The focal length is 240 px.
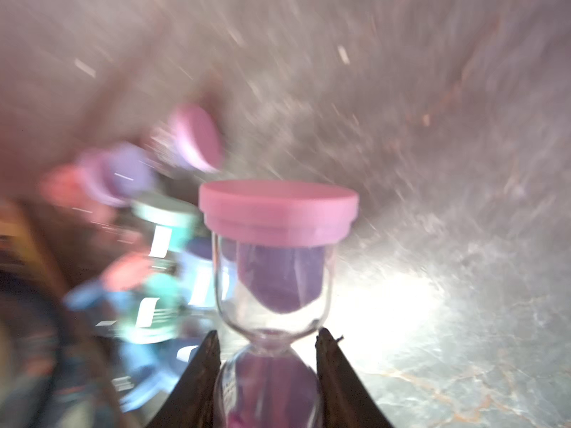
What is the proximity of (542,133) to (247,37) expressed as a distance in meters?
0.19

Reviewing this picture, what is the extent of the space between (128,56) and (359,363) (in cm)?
30.0

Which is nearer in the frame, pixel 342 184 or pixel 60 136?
pixel 342 184

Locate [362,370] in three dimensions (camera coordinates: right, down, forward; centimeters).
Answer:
(5.4, 10.4, 18.0)

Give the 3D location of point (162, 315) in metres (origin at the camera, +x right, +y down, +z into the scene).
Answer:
(-0.097, 0.074, 0.181)

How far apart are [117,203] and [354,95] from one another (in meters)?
0.20

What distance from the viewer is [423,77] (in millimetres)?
154

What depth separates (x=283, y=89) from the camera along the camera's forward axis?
6.80 inches

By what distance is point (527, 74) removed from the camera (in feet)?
0.47

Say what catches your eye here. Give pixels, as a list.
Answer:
- hourglass (278, 211)

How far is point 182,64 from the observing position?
0.19 metres

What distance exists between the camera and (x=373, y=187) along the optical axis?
0.546 ft

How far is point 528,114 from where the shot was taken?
0.15 metres

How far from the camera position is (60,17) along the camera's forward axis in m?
0.21

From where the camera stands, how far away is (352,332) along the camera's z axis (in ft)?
0.59

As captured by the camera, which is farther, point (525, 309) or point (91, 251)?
point (91, 251)

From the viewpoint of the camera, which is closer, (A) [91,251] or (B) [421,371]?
(B) [421,371]

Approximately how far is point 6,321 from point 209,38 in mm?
226
